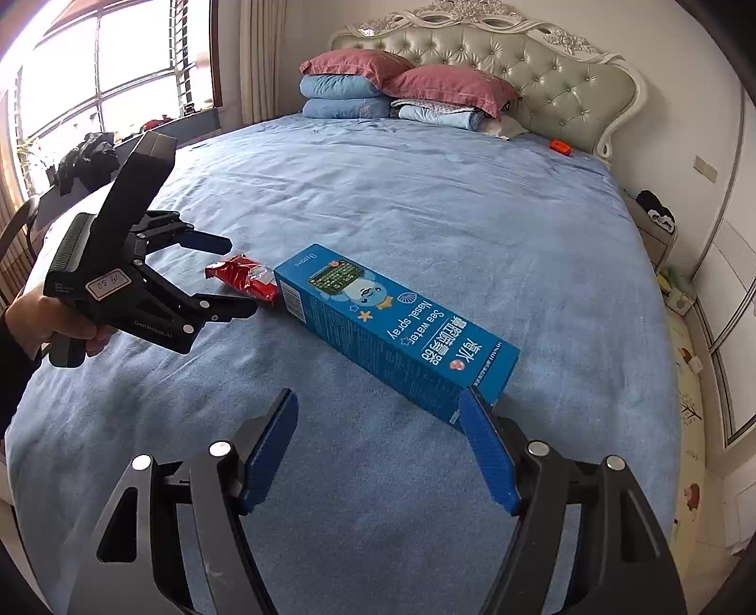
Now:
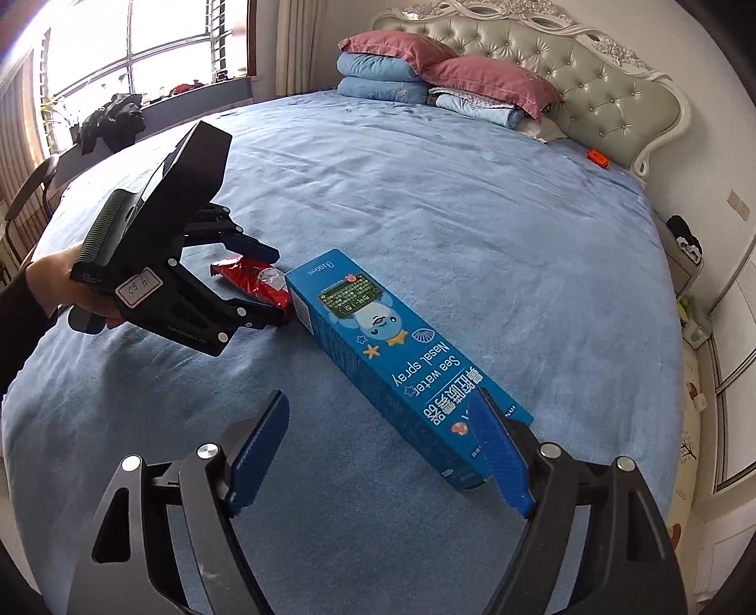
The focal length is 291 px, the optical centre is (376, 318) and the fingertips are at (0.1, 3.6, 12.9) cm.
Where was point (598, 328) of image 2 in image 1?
[576, 292]
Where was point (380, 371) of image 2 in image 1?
[376, 330]
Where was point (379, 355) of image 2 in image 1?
[372, 318]
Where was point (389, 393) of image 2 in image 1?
[387, 349]
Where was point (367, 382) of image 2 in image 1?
[364, 349]
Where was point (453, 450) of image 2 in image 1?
[456, 384]
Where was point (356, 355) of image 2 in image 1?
[352, 321]
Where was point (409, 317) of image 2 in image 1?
[392, 286]
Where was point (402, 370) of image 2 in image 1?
[395, 326]
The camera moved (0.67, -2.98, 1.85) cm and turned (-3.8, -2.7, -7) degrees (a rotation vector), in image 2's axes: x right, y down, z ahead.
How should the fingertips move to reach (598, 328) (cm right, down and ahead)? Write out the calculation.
Match in image 1: (576, 292)
Lens distortion: too large to triangulate
Estimated depth ≈ 24.3 cm
Right of the camera ≈ 23.6 cm
Down from the camera ≈ 1.0 cm
From the fingertips = (right, down, depth) - fingertips = (23.6, 1.0, 24.3) - (0.1, 3.6, 12.9) = (23.5, -2.6, 11.4) cm
Would the fingertips close on that exact spot? no
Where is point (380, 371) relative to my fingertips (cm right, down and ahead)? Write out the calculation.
Match in image 1: (376, 330)
Lens distortion: small
With the camera's turn undone = (376, 330) rotated by (3.8, 2.7, 7) degrees = (389, 311)
Disparity in y = 311 - 371 = -60 px
Pixels from centre = 311 - 318 = -7 px
Depth = (focal length · move down - pixels from centre · move ahead) / disparity = (291 · (-2.98) - (-7) · 1.85) / (-60) = (-867.18 - (-12.95)) / (-60) = -854.23 / (-60) = 14.2 cm
Right of the camera = (x - centre x) · depth / focal length = (380 - 376) · 14.2 / 291 = 0.2 cm
Down from the camera = (y - centre y) · depth / focal length = (371 - 318) · 14.2 / 291 = 2.6 cm
From the fingertips = (right, down, depth) - fingertips = (0.2, 2.6, 14.2) - (0.1, 3.6, 12.9) = (0.1, -1.0, 1.3) cm
Would the fingertips close on that exact spot? no
